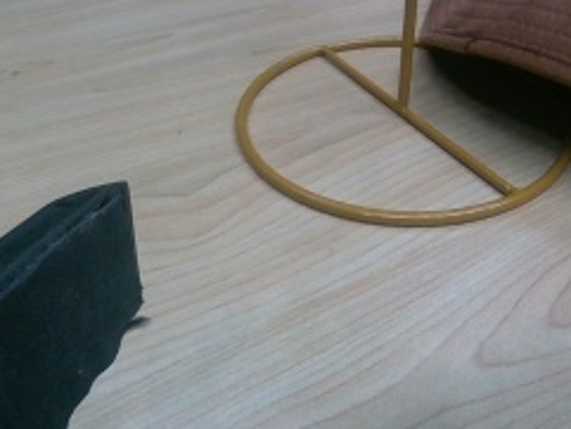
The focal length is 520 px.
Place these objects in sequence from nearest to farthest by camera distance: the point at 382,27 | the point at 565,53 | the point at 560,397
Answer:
the point at 560,397, the point at 565,53, the point at 382,27

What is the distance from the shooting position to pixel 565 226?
18.5cm

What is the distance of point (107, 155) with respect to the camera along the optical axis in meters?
0.24

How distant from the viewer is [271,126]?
25.0 cm

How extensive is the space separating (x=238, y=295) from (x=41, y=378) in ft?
0.35

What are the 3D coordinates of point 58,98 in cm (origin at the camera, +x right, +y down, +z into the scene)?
(-12.2, -6.3, 28.7)

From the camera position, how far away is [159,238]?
0.20m

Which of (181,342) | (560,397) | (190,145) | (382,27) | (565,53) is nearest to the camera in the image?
(560,397)

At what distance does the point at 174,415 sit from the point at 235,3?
308mm

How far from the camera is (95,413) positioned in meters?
0.15

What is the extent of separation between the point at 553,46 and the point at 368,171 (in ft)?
0.31

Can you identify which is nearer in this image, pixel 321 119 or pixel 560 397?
pixel 560 397

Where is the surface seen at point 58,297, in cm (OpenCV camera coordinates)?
(-3.0, 1.1, 7.3)

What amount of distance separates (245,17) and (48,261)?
0.32 metres

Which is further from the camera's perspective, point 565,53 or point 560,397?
point 565,53

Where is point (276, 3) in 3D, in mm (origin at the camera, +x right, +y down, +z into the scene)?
(-6, -154, 369)

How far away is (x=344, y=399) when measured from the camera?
146 mm

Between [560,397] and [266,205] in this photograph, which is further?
[266,205]

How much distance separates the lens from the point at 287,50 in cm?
31.2

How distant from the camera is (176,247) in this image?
19.5cm

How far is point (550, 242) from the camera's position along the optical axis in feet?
0.59

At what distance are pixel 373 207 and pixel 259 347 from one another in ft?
0.24

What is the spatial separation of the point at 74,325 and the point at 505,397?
0.384 feet
